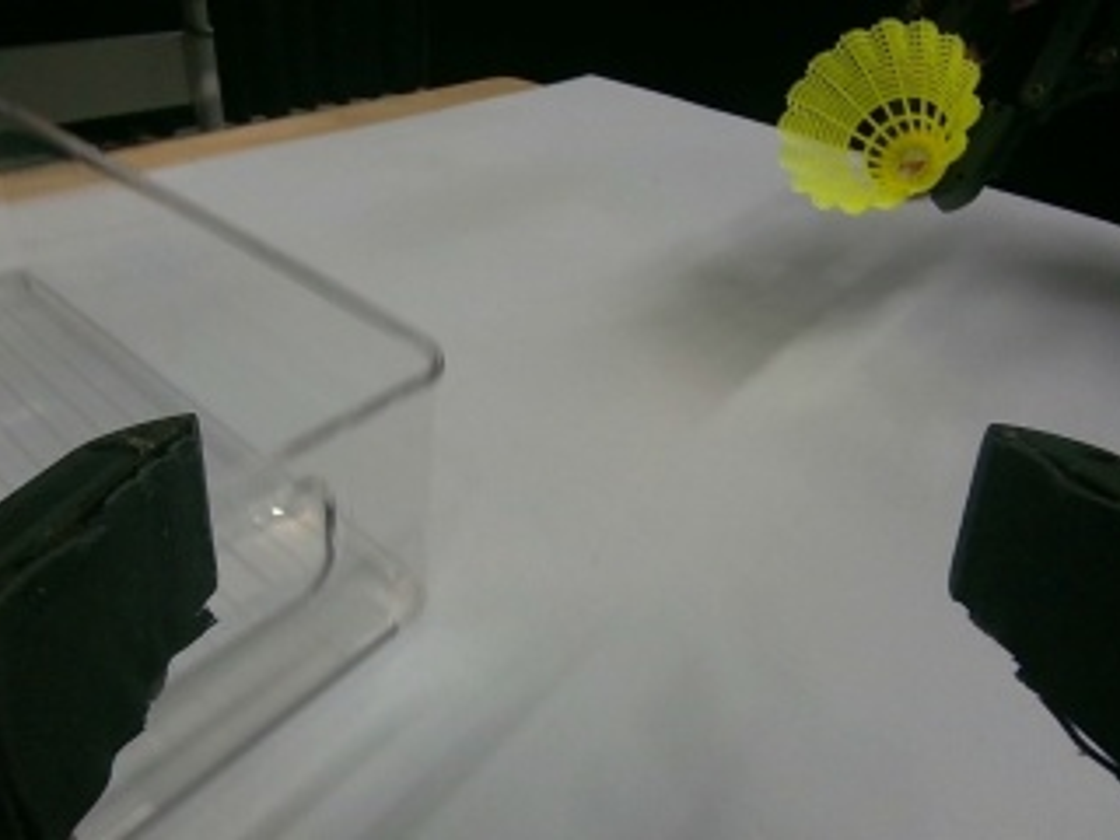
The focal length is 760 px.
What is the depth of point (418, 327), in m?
0.31
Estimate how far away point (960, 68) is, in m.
0.24
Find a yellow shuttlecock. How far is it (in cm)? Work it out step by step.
Pixel: (880, 117)
Edges: (812, 61), (943, 166)
Span in the image = √((943 - 812)² + (166 - 61)²) = 168 px
Actual span ≈ 5.7 cm
Distance = focal length · actual span / span in the image = 760 · 5.7 / 168 = 25.8 cm
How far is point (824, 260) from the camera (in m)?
0.41
